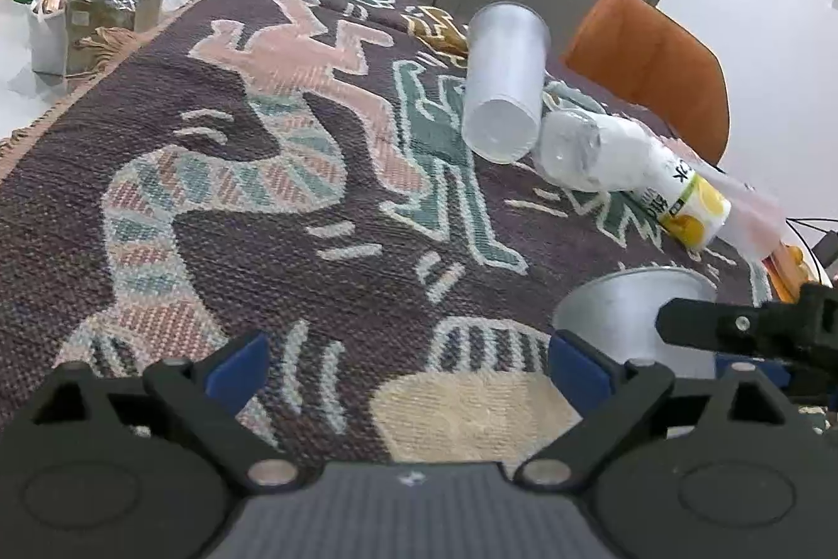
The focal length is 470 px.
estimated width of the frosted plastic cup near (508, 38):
57 mm
